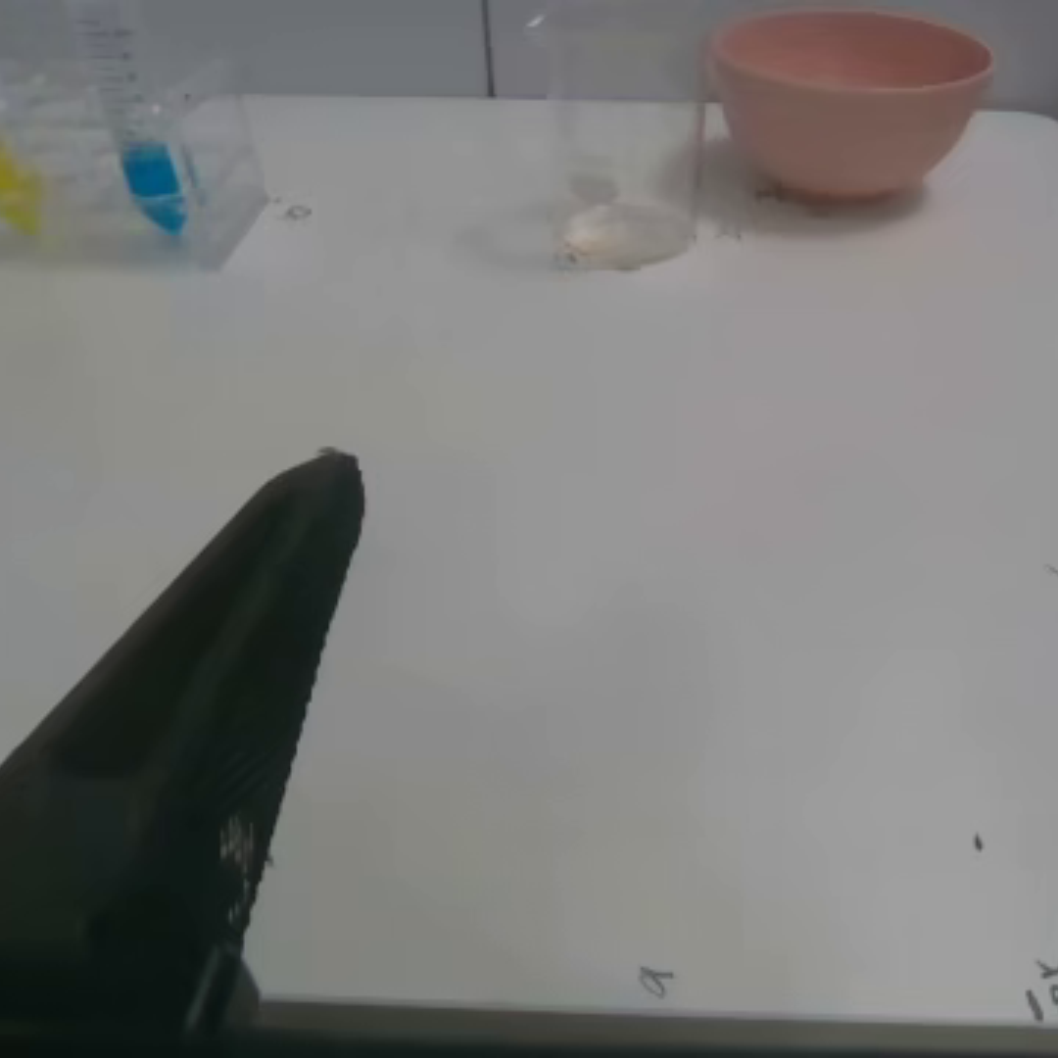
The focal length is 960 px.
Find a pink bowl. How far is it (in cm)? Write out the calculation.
Position in the image: (847, 136)
Opposite edges: (724, 105), (977, 105)
Size in pixels = 977 − 724 = 253 px
Real size ≈ 12.7 cm
Depth = focal length × real size / size in pixels = 960 × 12.7 / 253 = 48.2 cm
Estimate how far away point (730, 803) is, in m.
0.251
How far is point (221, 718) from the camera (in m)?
0.082
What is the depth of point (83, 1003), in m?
0.064
